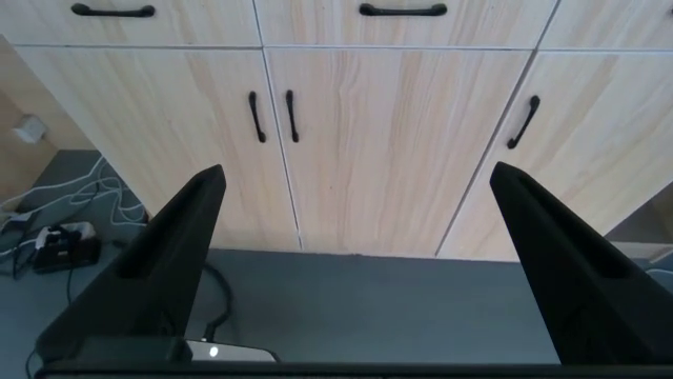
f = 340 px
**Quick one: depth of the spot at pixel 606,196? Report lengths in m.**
0.933

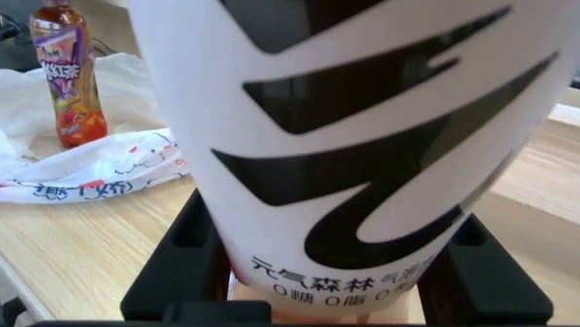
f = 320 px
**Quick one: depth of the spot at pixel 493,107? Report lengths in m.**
0.044

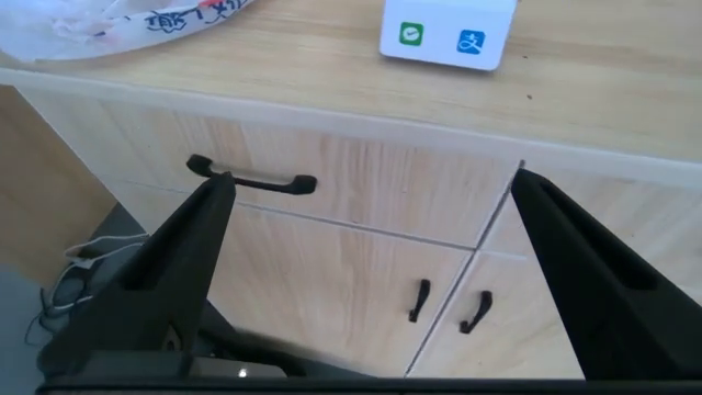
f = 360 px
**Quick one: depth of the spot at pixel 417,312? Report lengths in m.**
0.569

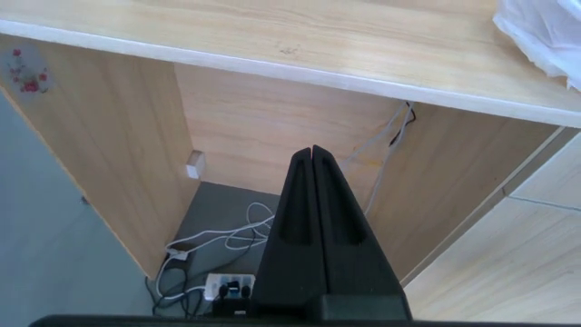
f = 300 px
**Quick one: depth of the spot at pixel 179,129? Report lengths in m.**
1.034

